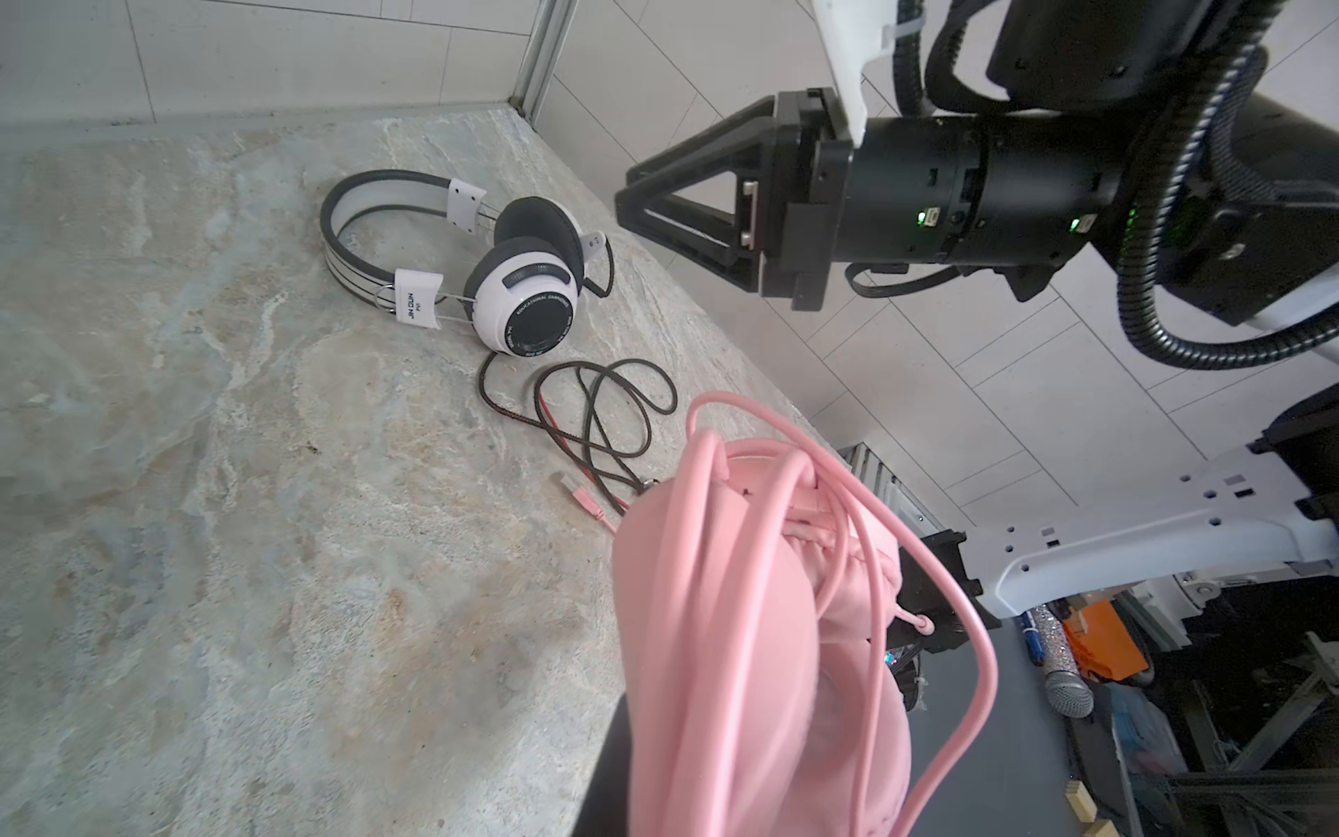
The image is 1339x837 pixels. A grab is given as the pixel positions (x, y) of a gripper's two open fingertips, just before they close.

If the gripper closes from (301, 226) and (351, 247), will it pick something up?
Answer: Yes

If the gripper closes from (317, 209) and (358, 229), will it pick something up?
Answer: Yes

